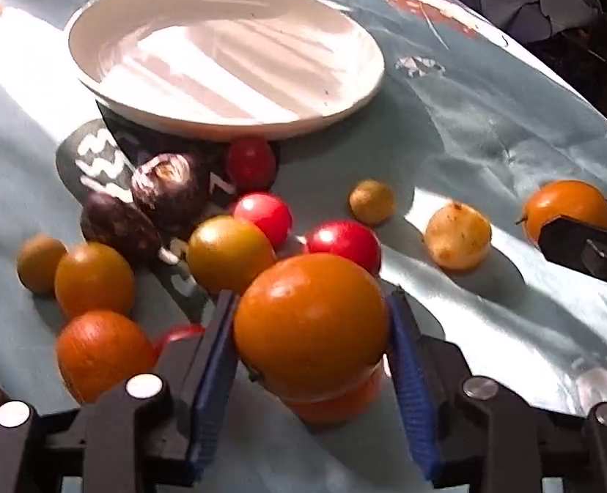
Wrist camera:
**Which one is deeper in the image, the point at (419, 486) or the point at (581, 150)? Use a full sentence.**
Comparing the point at (581, 150) with the point at (419, 486), the object at greater depth is the point at (581, 150).

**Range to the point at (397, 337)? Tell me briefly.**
The point at (397, 337) is at a depth of 10.6 cm.

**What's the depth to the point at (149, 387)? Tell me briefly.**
The point at (149, 387) is at a depth of 7.9 cm.

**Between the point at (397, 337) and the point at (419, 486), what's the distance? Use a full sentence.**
Taking depth into account, the point at (397, 337) and the point at (419, 486) are 10.8 cm apart.

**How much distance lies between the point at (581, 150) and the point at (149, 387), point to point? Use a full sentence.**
The point at (581, 150) and the point at (149, 387) sit about 44.1 cm from each other.

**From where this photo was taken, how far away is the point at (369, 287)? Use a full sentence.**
Seen from the camera, the point at (369, 287) lies at a depth of 11.0 cm.

